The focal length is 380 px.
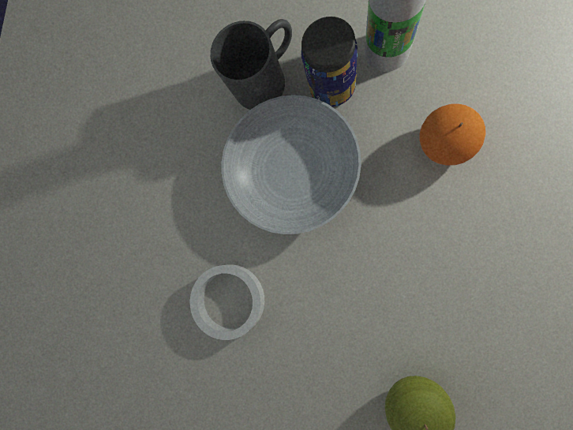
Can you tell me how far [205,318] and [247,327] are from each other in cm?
6.2

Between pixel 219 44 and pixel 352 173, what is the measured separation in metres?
0.231

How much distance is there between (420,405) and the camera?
41.7cm

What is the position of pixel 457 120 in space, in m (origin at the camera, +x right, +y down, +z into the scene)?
(0.193, -0.107, 0.438)

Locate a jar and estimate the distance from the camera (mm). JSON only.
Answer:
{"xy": [330, 60], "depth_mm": 417}

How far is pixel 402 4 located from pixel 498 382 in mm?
442

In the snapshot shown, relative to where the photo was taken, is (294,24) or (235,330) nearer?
(235,330)

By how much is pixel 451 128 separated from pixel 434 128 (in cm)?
1.9

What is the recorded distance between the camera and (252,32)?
0.479 m

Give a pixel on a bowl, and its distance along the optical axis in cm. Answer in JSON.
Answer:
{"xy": [290, 164], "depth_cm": 52.9}

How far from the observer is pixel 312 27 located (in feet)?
1.389

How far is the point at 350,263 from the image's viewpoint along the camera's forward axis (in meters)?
0.508

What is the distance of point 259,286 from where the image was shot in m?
0.511

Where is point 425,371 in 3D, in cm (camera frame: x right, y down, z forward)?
(17.3, 19.5, 48.2)

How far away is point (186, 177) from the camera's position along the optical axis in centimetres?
55.6

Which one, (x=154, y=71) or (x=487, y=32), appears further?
(x=154, y=71)

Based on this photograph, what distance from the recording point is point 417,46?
1.706ft

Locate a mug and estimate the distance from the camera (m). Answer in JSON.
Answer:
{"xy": [248, 57], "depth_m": 0.540}

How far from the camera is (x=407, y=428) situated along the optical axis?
0.417 metres

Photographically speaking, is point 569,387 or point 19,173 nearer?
point 569,387
